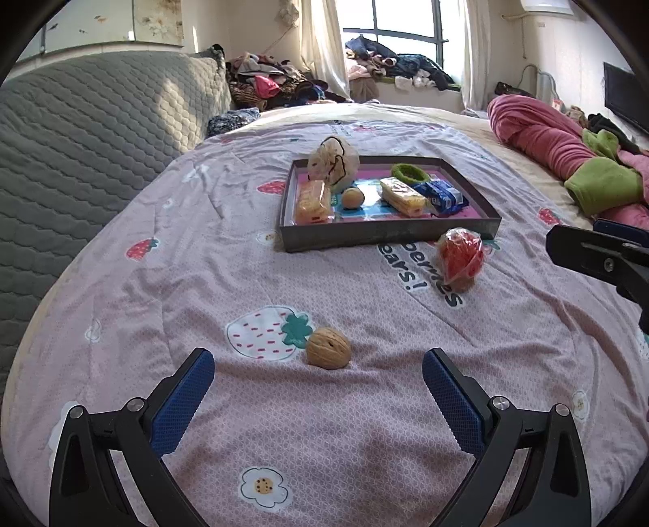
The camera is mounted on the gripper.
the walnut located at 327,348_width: 3.3cm.
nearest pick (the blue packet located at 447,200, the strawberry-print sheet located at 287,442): The strawberry-print sheet.
